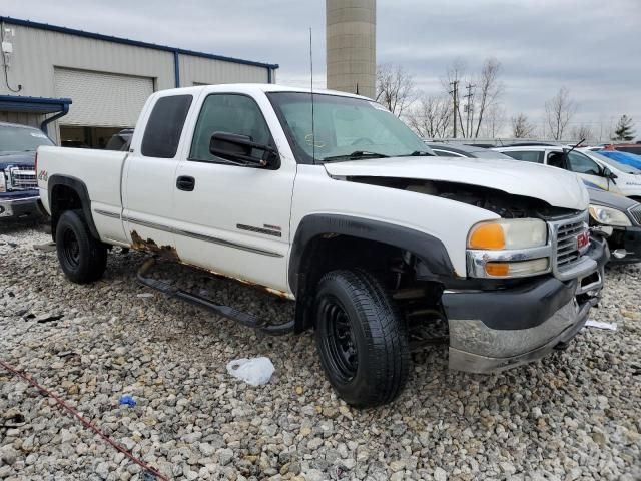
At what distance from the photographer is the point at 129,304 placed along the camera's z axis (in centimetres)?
496

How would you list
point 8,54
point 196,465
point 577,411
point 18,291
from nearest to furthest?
point 196,465 < point 577,411 < point 18,291 < point 8,54

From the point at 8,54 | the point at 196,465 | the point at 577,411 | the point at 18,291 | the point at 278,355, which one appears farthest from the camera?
the point at 8,54

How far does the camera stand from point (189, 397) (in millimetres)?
3320

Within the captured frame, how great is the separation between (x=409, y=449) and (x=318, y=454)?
1.57ft

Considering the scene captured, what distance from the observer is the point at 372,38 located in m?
32.8

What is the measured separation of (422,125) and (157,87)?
122 feet

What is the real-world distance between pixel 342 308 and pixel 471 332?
2.62 feet

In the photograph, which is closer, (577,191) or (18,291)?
(577,191)

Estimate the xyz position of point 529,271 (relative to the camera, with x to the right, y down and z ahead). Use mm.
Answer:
(1007, 147, 2561)

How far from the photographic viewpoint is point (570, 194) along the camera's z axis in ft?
9.53

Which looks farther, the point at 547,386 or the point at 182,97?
the point at 182,97

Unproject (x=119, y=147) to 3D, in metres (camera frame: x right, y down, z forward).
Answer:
(-1.97, -0.91, 5.21)

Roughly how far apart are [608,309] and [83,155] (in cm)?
518

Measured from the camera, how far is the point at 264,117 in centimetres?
355

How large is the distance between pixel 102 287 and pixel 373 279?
351 cm

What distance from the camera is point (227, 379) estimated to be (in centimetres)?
356

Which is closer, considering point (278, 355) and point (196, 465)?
point (196, 465)

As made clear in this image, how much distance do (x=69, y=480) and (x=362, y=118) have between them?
9.68 ft

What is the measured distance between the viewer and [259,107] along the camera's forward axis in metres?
3.61

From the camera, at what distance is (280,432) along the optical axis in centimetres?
298

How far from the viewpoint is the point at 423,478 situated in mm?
2604

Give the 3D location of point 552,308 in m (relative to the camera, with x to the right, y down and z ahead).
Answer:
(1.12, 0.33, 2.57)
